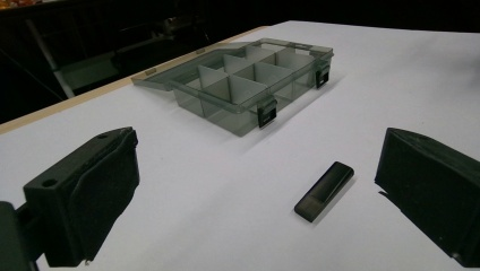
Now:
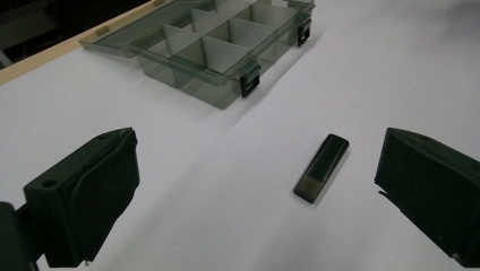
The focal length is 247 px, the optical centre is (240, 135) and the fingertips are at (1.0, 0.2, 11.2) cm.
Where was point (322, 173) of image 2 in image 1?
[323, 195]
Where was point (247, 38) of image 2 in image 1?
[269, 79]
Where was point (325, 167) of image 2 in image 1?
[327, 189]
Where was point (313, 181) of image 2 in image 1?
[313, 201]
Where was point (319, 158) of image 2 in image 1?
[323, 182]
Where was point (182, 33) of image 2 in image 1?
[213, 72]
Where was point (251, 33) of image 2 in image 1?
[273, 75]
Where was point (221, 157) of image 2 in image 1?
[232, 176]
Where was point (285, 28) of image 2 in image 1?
[303, 71]
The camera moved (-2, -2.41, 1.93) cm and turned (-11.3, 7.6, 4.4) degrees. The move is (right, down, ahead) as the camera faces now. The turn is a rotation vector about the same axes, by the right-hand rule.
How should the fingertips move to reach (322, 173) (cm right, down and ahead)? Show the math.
Same point in image 1: (323, 195)
Lens distortion: small
With the camera's turn undone = (323, 195) rotated by (11.3, -7.6, -4.4) degrees = (289, 139)
Parallax in y = 139 − 173 = -34 px
Pixels from centre = 139 − 135 = 4 px
Depth = (focal length × move down − pixels from centre × move ahead) ÷ parallax = (247 × (-2.41) − 4 × 1.93) ÷ (-34) = (-595.27 − 7.72) ÷ (-34) = -602.99 ÷ (-34) = 17.7 cm
Right of the camera = (x − centre x) × depth ÷ focal length = (322 − 240) × 17.7 ÷ 247 = 5.9 cm
Down from the camera = (y − centre y) × depth ÷ focal length = (173 − 135) × 17.7 ÷ 247 = 2.7 cm
Offset = (right, down, depth) − fingertips = (5.9, 2.7, 17.7) − (1.0, 0.2, 11.2) = (4.9, 2.5, 6.5) cm
If I closed now, would that point be between the fingertips? no
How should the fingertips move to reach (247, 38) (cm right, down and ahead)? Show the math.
Same point in image 1: (269, 79)
Lens distortion: small
With the camera's turn undone = (269, 79) rotated by (11.3, -7.6, -4.4) degrees = (230, 24)
Parallax in x = 230 − 247 = -17 px
Pixels from centre = 230 − 240 = -10 px
Depth = (focal length × move right − pixels from centre × move ahead) ÷ parallax = (247 × (-2) − (-10) × 1.93) ÷ (-17) = (-494 − (-19.3)) ÷ (-17) = -474.7 ÷ (-17) = 27.9 cm
Right of the camera = (x − centre x) × depth ÷ focal length = (247 − 240) × 27.9 ÷ 247 = 0.8 cm
Down from the camera = (y − centre y) × depth ÷ focal length = (38 − 135) × 27.9 ÷ 247 = -11.0 cm
Offset = (right, down, depth) − fingertips = (0.8, -11.0, 27.9) − (1.0, 0.2, 11.2) = (-0.2, -11.2, 16.7) cm
If I closed now, would that point be between the fingertips? no
